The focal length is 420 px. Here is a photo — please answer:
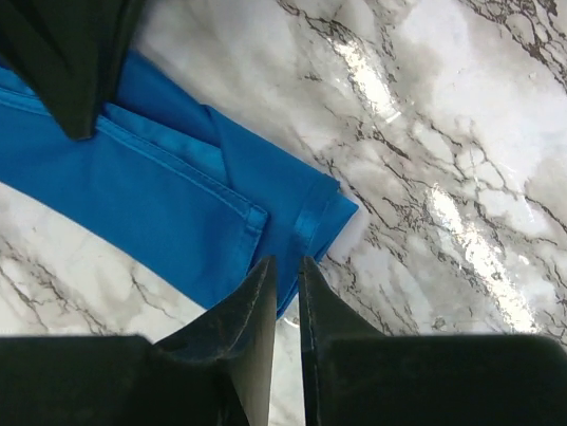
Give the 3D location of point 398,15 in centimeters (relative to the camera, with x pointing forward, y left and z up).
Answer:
(18.1, -5.1, 8.8)

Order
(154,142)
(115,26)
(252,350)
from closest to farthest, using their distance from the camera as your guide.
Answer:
(252,350), (115,26), (154,142)

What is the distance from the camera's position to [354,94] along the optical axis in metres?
0.190

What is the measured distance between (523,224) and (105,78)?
0.655ft

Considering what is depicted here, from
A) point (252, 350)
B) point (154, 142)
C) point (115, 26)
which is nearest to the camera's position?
point (252, 350)

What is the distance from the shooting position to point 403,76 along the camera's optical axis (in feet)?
0.605

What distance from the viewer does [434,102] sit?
18.3cm

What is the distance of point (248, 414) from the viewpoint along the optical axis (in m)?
0.084

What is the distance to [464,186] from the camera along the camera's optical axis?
18.5 centimetres

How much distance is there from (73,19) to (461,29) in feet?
0.530

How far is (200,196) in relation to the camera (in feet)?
0.623

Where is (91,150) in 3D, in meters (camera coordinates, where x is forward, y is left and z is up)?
(0.211, 0.096, 0.031)

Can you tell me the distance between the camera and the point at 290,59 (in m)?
0.194

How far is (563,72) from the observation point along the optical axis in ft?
0.556

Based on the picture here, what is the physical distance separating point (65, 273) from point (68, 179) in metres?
0.058

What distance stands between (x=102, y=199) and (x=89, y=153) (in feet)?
0.078

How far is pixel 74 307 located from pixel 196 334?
0.193 meters

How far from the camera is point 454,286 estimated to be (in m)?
0.193

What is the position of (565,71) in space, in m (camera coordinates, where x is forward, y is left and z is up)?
(0.169, -0.121, 0.061)

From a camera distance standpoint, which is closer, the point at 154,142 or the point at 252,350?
the point at 252,350

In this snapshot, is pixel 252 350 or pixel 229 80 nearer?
pixel 252 350

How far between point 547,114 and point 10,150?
10.15 inches
